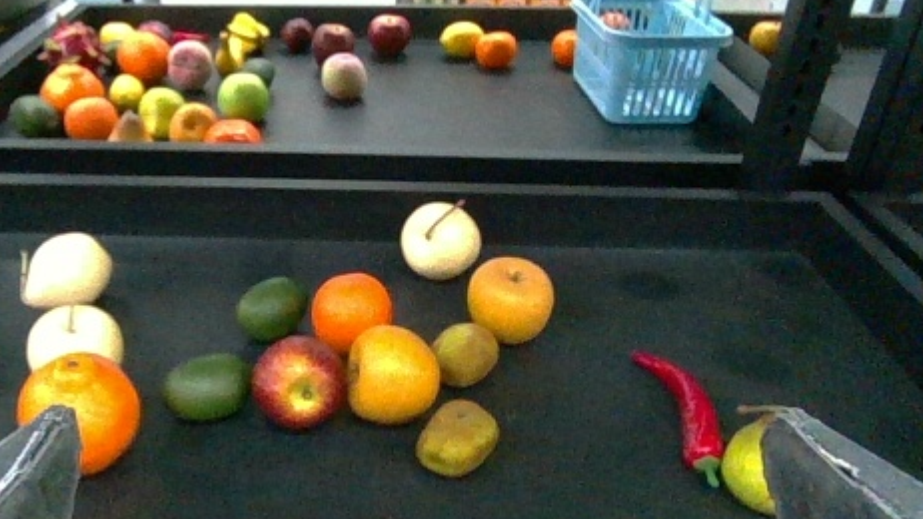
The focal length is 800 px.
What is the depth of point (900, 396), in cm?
73.5
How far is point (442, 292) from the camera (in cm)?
87.8
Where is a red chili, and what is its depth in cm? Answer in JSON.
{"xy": [702, 438], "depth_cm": 65.4}
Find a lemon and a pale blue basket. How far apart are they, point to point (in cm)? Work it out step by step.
Lemon: pixel (742, 458), depth ≈ 61.2 cm
Pale blue basket: pixel (644, 74), depth ≈ 132.5 cm
Offset across the image ≈ 50.0 cm
Depth offset = 132.5 − 61.2 = 71.3 cm
Distance = √(offset across the image² + depth offset²) = √(50.0² + 71.3²) = 87.1 cm
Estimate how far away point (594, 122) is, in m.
1.368
